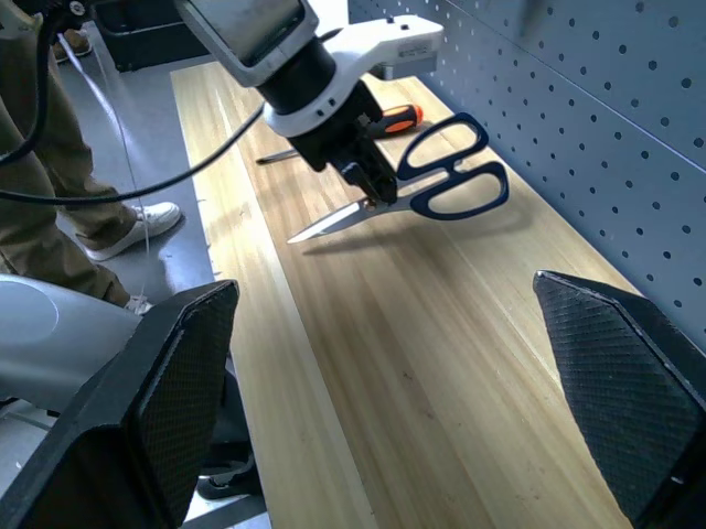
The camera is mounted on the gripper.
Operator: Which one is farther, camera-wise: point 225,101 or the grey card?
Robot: no grey card in view
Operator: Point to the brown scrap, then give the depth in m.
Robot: not in view
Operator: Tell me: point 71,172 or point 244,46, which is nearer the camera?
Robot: point 244,46
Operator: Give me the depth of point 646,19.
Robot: 0.256 metres
